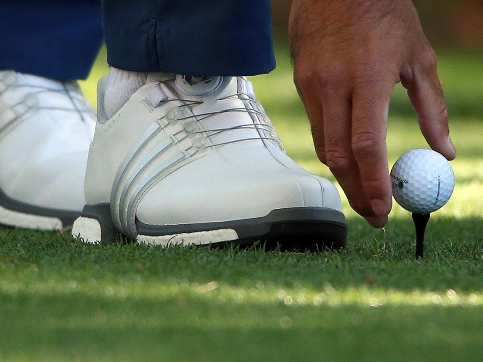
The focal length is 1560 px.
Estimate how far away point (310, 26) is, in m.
1.03
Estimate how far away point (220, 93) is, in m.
1.11
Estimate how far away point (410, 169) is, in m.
1.06
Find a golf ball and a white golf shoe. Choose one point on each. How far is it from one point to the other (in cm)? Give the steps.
Golf ball: at (422, 180), depth ≈ 105.0 cm
White golf shoe: at (201, 172), depth ≈ 107.9 cm
Gap across the image ≈ 14.8 cm
Depth gap = 107.9 - 105.0 = 2.9 cm
Total distance = √(gap across the image² + depth gap²) = √(14.8² + 2.9²) = 15.1 cm
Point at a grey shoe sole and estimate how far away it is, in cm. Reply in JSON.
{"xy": [227, 232], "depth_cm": 104.7}
